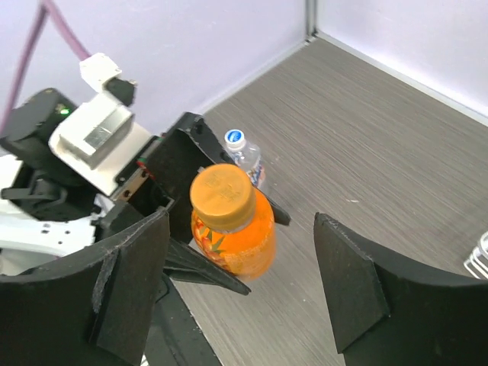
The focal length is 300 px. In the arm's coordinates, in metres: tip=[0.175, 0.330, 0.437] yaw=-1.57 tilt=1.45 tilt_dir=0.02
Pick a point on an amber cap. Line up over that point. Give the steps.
Amber cap: at (223, 196)
Where the gripper would land: (291, 328)
Error right in the image ~ -0.015 m
Error up in the image ~ 0.027 m
Image right, in the arm's axes = (cos(yaw), sin(yaw)) = (cos(-1.57), sin(-1.57)) = (0.001, -1.000)
Image up, in the arm's axes = (-sin(yaw), cos(yaw)) = (1.000, 0.001)
Move = error right * image right + error up * image up = -0.015 * (0.001, -1.000) + 0.027 * (1.000, 0.001) = (0.027, 0.015) m
New position = tip + move = (0.175, 0.330) + (0.027, 0.015) = (0.202, 0.345) m
Length of the move = sqrt(0.027**2 + 0.015**2) = 0.031 m
Lined up already (within 0.02 m)? 0.031 >= 0.02, so no
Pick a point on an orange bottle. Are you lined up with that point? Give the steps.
Orange bottle: at (232, 219)
Where the gripper would land: (291, 328)
Error right in the image ~ -0.011 m
Error up in the image ~ 0.015 m
Image right, in the arm's axes = (cos(yaw), sin(yaw)) = (cos(-1.57), sin(-1.57)) = (0.001, -1.000)
Image up, in the arm's axes = (-sin(yaw), cos(yaw)) = (1.000, 0.001)
Move = error right * image right + error up * image up = -0.011 * (0.001, -1.000) + 0.015 * (1.000, 0.001) = (0.015, 0.011) m
New position = tip + move = (0.175, 0.330) + (0.015, 0.011) = (0.190, 0.341) m
Length of the move = sqrt(0.015**2 + 0.011**2) = 0.019 m
Lined up (within 0.02 m)? 0.019 < 0.02, so yes
